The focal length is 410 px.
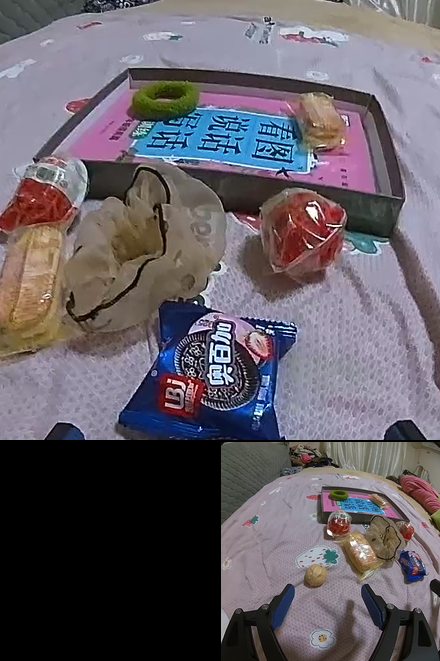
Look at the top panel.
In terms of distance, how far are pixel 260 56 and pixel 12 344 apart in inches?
21.69

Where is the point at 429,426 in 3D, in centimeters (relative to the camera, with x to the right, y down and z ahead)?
(10.6, 9.9, 16.6)

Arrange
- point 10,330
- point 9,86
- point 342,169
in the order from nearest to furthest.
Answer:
point 10,330
point 342,169
point 9,86

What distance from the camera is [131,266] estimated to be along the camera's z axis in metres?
0.21

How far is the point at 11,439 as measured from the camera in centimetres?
15.6

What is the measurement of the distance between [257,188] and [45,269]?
161 mm

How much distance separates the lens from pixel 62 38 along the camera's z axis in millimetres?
732

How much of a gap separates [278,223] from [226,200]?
0.286 feet

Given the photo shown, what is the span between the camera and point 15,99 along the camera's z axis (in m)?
0.50

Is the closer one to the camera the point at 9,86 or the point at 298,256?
the point at 298,256

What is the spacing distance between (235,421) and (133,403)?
0.05 meters

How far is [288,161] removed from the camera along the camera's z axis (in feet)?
1.23

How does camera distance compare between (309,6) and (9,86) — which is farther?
(309,6)

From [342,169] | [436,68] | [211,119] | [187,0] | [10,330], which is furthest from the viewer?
[187,0]

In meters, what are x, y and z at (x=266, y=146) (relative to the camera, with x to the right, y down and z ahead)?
(0.044, -0.073, 0.396)

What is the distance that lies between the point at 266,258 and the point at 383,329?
0.09m

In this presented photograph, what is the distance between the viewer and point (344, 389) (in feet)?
0.60

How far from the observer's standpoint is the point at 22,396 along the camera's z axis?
177mm

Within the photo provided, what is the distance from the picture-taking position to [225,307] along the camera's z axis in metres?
0.23

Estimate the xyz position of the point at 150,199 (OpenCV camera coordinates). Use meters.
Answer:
(-0.042, -0.013, 0.246)

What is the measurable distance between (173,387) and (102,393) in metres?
0.04

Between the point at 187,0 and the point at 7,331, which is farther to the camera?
the point at 187,0

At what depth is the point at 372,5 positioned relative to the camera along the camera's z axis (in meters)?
2.14
